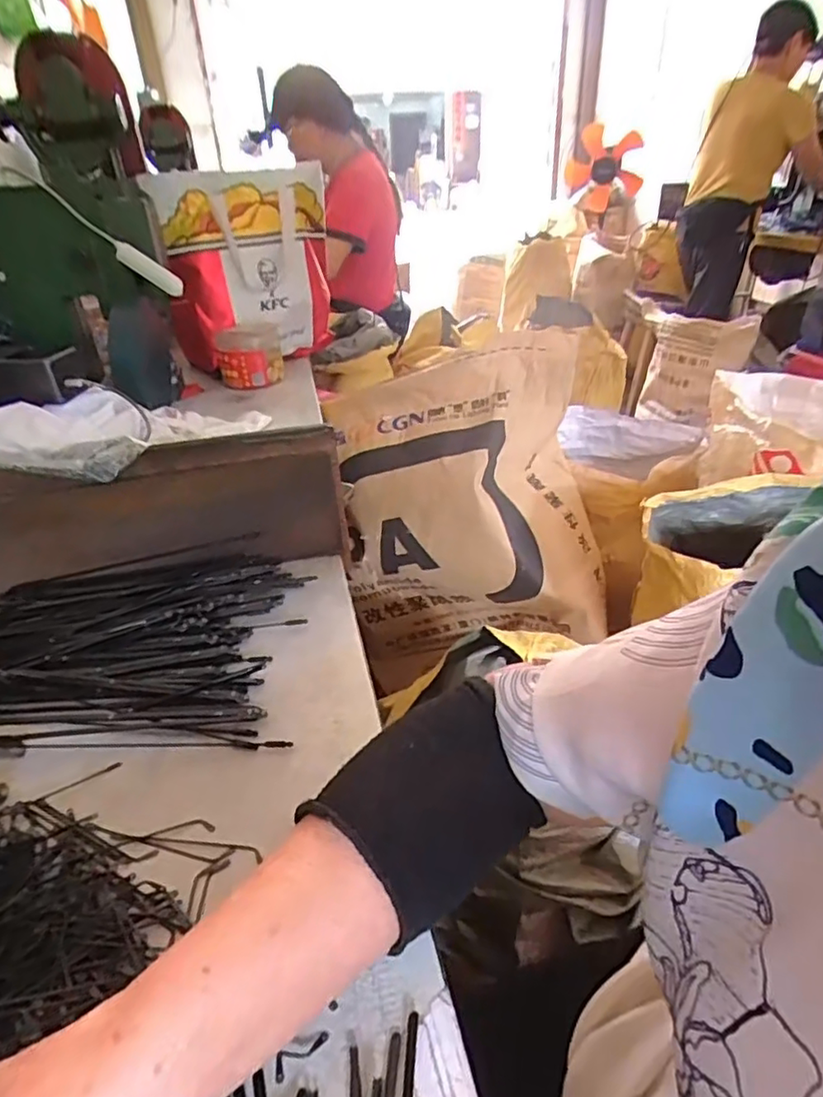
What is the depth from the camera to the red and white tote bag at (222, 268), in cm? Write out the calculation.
Edges: (212, 171), (212, 373)
Real size across the line of sight ≈ 31.8 cm
Size in pixels = 373 − 171 = 202 px
Focal length ≈ 600 px
Distance from the camera = focal length × real size / size in pixels = 600 × 31.8 / 202 = 94.5 cm
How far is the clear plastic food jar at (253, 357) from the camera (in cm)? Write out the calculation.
Edges: (215, 358), (283, 358)
Real size across the line of sight ≈ 10.3 cm
Size in pixels = 283 − 215 = 68 px
Distance from the camera = focal length × real size / size in pixels = 600 × 10.3 / 68 = 90.9 cm
